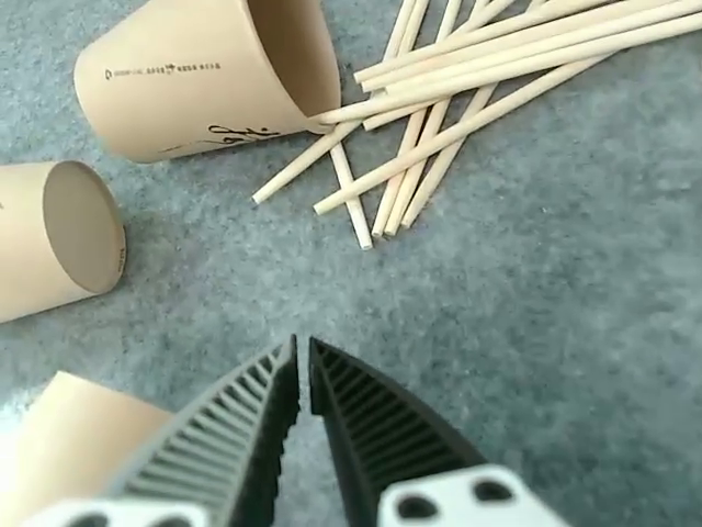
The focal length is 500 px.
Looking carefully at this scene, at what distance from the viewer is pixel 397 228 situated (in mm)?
158

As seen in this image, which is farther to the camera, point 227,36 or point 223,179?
point 223,179

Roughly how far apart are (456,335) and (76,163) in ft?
0.42

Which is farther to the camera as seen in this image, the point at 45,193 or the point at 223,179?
the point at 223,179

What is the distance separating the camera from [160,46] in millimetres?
150

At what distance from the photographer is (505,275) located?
147 mm

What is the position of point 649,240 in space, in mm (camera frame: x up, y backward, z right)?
(5, -141, 87)

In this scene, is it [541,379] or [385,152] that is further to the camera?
[385,152]

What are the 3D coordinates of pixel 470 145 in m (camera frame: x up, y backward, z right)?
(0.036, -0.163, 0.042)

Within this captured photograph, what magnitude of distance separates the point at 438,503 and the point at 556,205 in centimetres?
10.8

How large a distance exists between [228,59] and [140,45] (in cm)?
3.0

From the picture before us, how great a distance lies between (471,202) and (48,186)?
125 millimetres

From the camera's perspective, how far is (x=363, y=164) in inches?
6.80

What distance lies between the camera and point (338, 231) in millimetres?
164

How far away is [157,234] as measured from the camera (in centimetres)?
18.2

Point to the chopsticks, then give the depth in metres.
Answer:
(461, 99), 0.171 metres

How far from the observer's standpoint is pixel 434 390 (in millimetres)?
141

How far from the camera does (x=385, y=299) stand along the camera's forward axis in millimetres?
153
